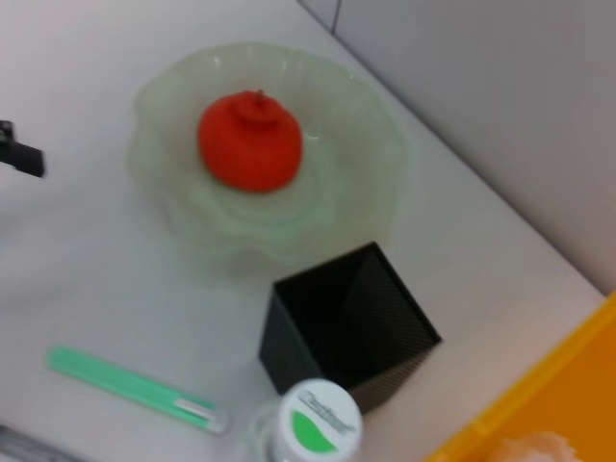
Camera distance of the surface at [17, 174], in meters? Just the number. 0.465
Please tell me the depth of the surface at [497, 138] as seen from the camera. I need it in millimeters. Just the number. 509
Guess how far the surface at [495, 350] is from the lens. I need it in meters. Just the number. 0.449
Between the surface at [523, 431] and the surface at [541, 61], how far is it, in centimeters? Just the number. 26.5
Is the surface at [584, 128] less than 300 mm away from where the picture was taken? no
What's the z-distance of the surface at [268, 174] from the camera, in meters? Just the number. 0.465
